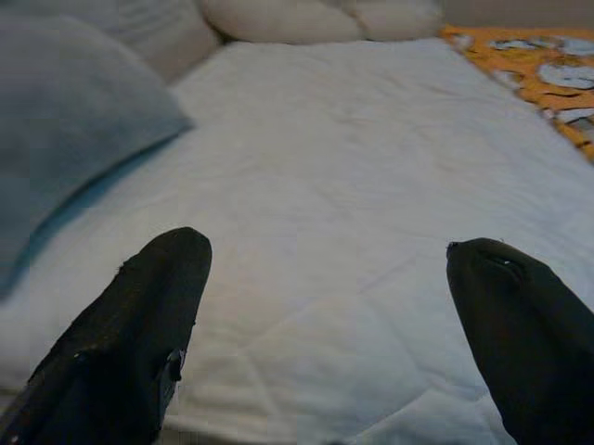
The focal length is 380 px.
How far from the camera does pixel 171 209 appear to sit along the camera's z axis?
17.19 inches

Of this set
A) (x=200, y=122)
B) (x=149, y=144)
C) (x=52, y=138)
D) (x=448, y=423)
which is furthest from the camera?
(x=200, y=122)

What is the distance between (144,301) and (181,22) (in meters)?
1.030

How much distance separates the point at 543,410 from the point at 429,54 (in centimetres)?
107.7

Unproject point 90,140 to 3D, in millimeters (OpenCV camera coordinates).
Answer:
(-244, -97, 436)

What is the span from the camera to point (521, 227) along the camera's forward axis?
407mm

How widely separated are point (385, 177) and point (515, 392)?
43.9 centimetres

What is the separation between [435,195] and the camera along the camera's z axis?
0.462 m

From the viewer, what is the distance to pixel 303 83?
825 millimetres

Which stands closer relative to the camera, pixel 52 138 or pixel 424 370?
pixel 424 370

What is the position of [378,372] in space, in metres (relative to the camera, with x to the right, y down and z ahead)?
(0.059, 0.113, 0.288)

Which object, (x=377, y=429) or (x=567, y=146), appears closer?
(x=377, y=429)

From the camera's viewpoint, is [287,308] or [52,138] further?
[52,138]

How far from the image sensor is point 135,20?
2.482ft

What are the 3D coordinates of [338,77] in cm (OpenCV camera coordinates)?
(8.6, -33.2, 85.5)

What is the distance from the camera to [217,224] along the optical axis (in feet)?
1.359

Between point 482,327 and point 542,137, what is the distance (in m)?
0.615

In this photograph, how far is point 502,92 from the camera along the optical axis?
75.0 cm

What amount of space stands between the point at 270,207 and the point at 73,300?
217 millimetres

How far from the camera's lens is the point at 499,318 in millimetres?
76

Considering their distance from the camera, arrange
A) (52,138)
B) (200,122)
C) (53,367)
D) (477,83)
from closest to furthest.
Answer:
(53,367) → (52,138) → (200,122) → (477,83)

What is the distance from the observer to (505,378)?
0.075 meters

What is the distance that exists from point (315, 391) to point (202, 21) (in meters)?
1.067
